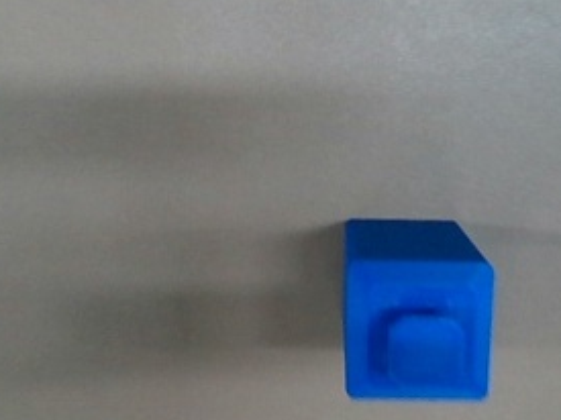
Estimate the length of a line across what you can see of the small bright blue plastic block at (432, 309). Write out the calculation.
True size ≈ 4.6 cm
Opposite edges: (345, 309), (492, 309)
Apparent size = 492 - 345 = 147 px
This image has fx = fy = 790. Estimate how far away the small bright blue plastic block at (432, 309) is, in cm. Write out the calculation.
Depth = focal length × true size / apparent size = 790 × 4.6 / 147 = 24.7 cm
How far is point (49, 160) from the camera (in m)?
0.307
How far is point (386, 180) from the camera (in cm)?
31.0
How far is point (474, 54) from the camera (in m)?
0.303
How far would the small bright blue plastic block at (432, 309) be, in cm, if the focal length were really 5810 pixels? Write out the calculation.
Depth = focal length × true size / apparent size = 5810 × 4.6 / 147 = 181.8 cm
